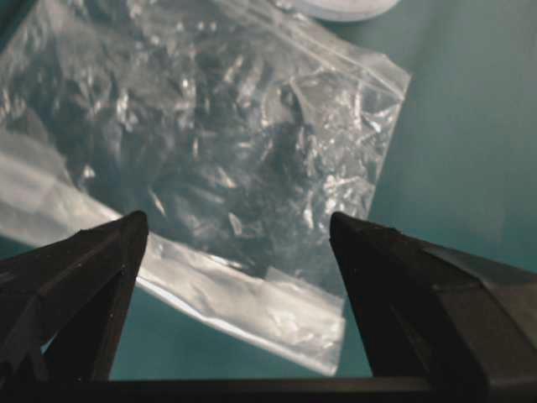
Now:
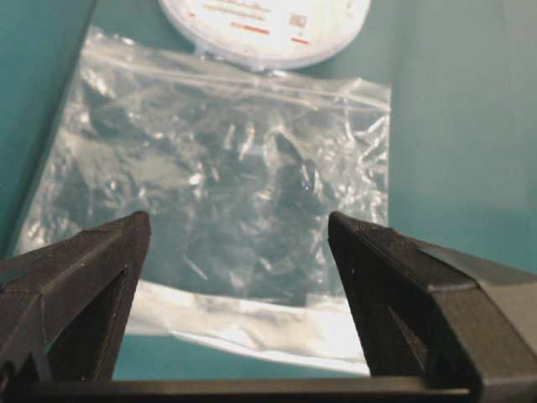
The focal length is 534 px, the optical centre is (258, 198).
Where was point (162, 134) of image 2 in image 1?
[160, 41]
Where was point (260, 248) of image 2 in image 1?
[233, 204]
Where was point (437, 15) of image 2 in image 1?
[473, 16]
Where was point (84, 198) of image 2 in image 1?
[53, 85]
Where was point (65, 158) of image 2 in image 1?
[42, 29]
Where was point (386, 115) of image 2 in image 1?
[397, 103]
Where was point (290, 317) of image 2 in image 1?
[246, 287]
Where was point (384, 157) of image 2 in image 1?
[383, 147]
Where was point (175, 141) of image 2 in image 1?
[173, 54]
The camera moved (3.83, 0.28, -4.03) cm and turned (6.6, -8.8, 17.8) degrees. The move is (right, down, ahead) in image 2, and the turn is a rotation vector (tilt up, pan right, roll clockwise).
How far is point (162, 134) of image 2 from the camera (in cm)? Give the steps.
Match in image 1: (160, 41)
Lens distortion: small
With the camera's turn undone = (160, 41) rotated by (-6.6, 8.8, -17.8) degrees = (211, 131)
Shift in x = 211 - 162 = 49 px
Pixels from centre = 211 - 258 = -47 px
Depth = (focal length * move right - pixels from centre * move ahead) / shift = (534 * 3.83 - (-47) * (-4.03)) / 49 = (2045.22 - 189.41) / 49 = 1855.81 / 49 = 37.9 cm
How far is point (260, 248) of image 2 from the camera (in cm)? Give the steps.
Match in image 1: (233, 204)
Lens distortion: small
With the camera's turn undone = (233, 204) rotated by (-6.6, 8.8, -17.8) degrees = (327, 260)
Shift in x = 327 - 260 = 67 px
Pixels from centre = 327 - 258 = 69 px
Depth = (focal length * move right - pixels from centre * move ahead) / shift = (534 * 3.83 - 69 * (-4.03)) / 67 = (2045.22 - (-278.07)) / 67 = 2323.29 / 67 = 34.7 cm
